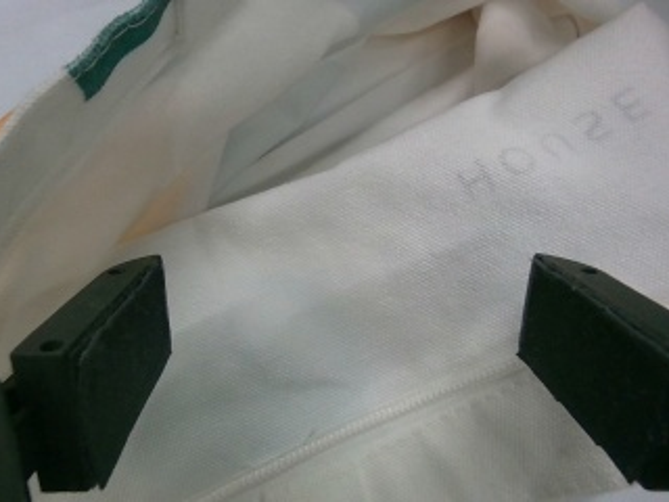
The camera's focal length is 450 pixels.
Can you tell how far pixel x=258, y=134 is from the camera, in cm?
around 18.4 cm
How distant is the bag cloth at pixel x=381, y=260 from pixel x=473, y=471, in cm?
around 6.0 cm
